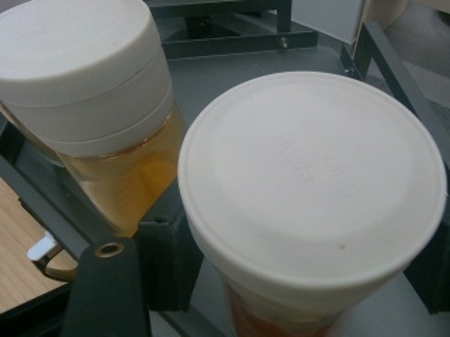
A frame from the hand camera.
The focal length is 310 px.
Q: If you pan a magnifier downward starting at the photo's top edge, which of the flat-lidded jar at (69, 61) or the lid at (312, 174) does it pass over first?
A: The flat-lidded jar
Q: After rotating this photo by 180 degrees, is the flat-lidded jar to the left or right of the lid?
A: Right
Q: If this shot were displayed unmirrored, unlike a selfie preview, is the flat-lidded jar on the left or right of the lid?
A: Left
